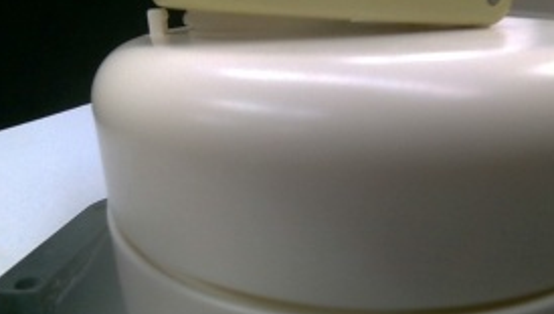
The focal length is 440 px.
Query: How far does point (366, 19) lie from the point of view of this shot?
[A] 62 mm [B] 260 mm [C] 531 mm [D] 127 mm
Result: A
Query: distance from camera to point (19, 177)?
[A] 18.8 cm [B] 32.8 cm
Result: B
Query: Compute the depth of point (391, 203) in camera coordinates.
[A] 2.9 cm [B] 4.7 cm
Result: B
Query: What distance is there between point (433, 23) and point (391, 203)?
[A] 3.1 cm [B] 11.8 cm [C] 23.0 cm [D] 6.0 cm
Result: A
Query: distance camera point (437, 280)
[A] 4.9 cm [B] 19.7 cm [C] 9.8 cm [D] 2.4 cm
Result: A
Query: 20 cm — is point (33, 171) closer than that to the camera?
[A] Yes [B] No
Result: B
